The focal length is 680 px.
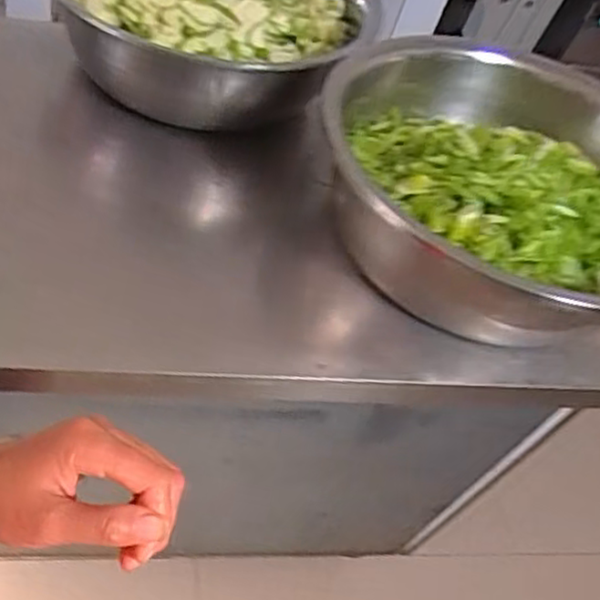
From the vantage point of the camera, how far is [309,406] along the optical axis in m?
0.946

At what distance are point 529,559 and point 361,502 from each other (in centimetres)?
75.1

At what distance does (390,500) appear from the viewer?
1.231 metres

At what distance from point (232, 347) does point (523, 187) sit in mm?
437

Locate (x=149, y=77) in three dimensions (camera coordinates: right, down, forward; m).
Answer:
(-0.238, -0.343, 1.057)

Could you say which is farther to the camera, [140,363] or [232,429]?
[232,429]

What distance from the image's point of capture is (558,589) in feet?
5.742

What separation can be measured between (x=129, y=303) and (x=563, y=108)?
0.767 m

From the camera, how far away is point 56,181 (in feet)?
3.741

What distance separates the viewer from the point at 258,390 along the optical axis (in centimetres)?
87.1

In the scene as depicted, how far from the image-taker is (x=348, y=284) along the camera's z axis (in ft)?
3.423

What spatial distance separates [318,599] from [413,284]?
909 millimetres

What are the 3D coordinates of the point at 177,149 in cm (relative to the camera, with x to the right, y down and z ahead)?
(-20.8, -24.8, 113.1)

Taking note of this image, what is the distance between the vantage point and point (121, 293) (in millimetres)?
934

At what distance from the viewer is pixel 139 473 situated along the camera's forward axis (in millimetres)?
324

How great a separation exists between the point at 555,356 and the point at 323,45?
2.066 feet

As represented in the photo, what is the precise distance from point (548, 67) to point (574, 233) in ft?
1.073

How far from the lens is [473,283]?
95.0 centimetres

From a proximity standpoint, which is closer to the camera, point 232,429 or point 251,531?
point 232,429

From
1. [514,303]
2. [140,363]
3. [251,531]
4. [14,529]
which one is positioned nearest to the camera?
[14,529]

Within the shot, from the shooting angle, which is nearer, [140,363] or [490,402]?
[140,363]

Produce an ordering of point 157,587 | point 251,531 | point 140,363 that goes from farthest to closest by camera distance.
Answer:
point 157,587 → point 251,531 → point 140,363

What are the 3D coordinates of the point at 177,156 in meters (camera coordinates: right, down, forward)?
(-0.207, -0.235, 1.122)
